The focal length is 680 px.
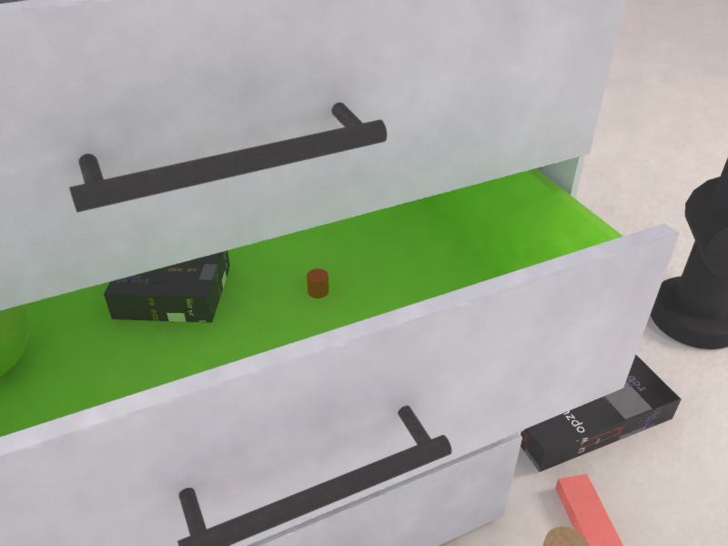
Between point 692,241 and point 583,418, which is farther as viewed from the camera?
point 692,241

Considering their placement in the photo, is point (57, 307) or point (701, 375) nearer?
point (57, 307)

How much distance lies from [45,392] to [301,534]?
23.9 cm

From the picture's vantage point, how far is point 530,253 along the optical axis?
0.524 m

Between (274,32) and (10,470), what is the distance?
22.1 cm

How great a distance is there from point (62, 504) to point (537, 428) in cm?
58.2

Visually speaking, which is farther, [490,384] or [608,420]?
[608,420]

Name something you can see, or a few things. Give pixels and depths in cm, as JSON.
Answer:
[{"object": "cap", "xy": [318, 283], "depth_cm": 54.5}, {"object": "box", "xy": [171, 291], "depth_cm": 51.9}]

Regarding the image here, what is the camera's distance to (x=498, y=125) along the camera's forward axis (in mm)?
398

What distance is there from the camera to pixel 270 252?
1.979 feet

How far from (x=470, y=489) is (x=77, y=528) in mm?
422

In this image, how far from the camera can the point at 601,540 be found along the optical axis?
0.692m

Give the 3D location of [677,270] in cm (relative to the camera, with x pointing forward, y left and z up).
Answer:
(105.9, -49.1, 0.4)

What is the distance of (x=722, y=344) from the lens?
91.7 cm

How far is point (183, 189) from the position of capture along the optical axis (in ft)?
1.097

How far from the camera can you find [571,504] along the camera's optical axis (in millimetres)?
724

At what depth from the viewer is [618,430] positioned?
0.793m

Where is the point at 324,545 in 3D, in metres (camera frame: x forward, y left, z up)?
(0.598, 0.035, -0.241)
